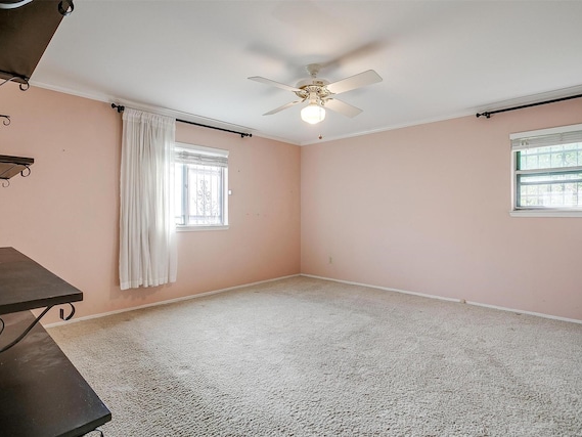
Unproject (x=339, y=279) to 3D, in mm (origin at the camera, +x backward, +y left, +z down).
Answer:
(-5508, -812, 1038)

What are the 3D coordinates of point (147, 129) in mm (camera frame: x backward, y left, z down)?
(-3912, 1717, -1067)

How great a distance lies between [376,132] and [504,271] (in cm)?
256

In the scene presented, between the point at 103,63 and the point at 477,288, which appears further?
the point at 477,288

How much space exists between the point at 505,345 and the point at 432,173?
2.36 m

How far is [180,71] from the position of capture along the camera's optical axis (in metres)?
2.98

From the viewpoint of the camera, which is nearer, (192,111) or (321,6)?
(321,6)

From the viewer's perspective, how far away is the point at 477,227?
13.4ft

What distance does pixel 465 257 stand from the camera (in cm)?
417

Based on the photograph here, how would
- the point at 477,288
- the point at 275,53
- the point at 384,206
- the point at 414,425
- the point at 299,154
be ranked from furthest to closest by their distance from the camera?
the point at 299,154, the point at 384,206, the point at 477,288, the point at 275,53, the point at 414,425

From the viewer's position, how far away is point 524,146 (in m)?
3.73

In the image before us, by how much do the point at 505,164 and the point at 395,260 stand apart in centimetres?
188

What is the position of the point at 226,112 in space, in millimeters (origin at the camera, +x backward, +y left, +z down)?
(-4164, 824, -1358)

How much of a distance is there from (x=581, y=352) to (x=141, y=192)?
456 centimetres

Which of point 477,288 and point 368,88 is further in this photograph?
point 477,288

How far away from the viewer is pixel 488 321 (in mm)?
3457

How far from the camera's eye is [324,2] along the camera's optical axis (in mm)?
2020

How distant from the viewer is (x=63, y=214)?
3.40 meters

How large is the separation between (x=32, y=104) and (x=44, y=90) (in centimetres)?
19

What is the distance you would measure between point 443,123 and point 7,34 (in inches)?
179

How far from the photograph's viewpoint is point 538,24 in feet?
7.29

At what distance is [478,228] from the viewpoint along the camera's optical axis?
407 centimetres

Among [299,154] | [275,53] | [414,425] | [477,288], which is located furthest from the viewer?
[299,154]
